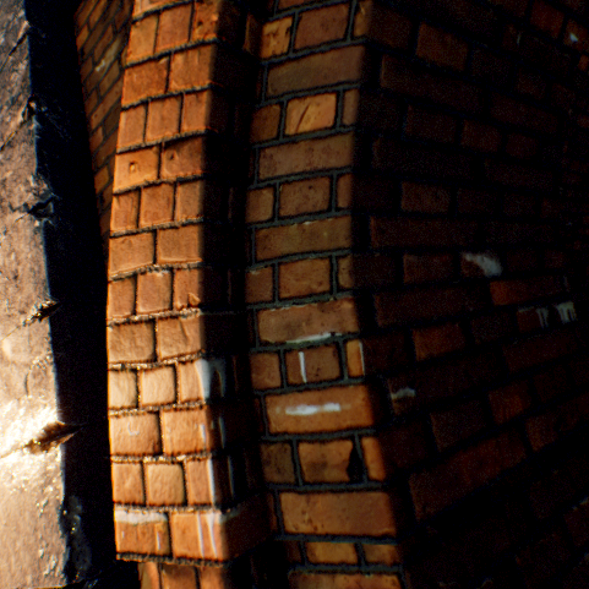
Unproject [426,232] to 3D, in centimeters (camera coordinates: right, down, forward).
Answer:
(31, -14, 87)

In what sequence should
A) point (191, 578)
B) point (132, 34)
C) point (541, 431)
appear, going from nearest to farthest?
1. point (191, 578)
2. point (541, 431)
3. point (132, 34)

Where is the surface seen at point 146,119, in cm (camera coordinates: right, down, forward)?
(-37, -45, 103)

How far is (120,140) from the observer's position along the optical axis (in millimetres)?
1110

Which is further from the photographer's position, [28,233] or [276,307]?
[28,233]

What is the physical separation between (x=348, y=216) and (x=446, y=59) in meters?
0.45

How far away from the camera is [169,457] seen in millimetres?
900

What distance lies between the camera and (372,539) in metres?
0.70

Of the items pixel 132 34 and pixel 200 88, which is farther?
pixel 132 34

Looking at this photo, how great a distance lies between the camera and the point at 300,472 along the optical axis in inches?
32.1

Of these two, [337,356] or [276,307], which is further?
[276,307]

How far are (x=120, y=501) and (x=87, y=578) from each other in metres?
0.28

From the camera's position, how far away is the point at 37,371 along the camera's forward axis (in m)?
1.30

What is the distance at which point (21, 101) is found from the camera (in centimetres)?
160

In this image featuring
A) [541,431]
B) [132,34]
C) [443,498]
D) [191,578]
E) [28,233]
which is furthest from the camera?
[28,233]

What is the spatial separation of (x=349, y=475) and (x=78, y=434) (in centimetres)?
86

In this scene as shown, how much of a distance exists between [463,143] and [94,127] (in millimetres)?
1425

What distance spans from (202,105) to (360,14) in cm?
38

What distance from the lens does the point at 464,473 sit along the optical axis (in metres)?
0.79

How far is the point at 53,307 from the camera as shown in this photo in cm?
134

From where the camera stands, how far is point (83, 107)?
169cm

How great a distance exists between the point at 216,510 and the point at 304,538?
0.61 ft

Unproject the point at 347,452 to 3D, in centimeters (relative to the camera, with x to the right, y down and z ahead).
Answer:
(10, 30, 75)
